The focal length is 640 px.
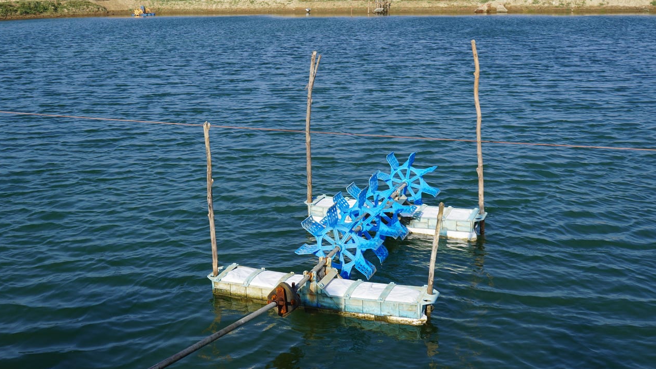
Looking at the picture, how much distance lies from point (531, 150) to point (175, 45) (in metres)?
47.0

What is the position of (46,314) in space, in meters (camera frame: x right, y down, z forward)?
(-6.36, 2.94, 14.25)

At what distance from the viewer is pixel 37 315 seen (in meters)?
14.2

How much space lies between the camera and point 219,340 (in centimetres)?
1376

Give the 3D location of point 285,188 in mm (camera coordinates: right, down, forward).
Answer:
(-1460, 135, 21934)

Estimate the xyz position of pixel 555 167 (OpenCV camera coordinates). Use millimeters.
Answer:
(8350, -626, 23879)

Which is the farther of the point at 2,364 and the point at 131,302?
the point at 131,302

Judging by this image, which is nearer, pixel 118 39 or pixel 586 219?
pixel 586 219

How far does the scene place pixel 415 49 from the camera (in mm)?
58395

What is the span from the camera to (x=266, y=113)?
3267cm

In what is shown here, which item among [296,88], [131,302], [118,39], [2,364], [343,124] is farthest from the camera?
[118,39]

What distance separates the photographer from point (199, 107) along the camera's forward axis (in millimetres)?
33803

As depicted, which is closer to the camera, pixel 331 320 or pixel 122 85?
pixel 331 320

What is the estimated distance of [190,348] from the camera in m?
10.3

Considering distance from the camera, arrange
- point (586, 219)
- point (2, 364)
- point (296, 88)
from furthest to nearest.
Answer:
1. point (296, 88)
2. point (586, 219)
3. point (2, 364)

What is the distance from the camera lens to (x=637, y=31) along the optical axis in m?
67.9

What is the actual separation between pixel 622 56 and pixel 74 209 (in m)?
45.4

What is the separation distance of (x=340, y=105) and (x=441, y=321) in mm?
21362

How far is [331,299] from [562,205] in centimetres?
964

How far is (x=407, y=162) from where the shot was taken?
19900mm

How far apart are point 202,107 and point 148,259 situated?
18.2 m

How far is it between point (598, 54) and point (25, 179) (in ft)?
149

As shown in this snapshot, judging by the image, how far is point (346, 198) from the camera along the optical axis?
1834 cm
